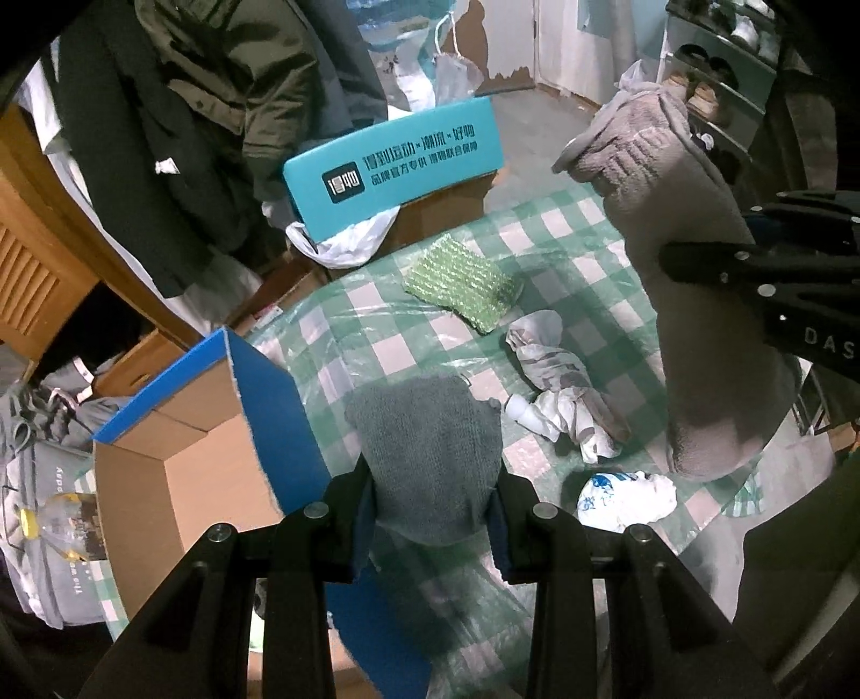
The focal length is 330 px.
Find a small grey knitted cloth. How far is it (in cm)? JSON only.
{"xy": [430, 451], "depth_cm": 9.6}
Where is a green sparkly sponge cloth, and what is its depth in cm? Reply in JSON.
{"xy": [461, 283], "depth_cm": 31.7}
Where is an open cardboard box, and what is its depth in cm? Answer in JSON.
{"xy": [214, 462], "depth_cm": 28.7}
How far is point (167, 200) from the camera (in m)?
0.337
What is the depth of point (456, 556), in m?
0.222
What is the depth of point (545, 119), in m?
1.116
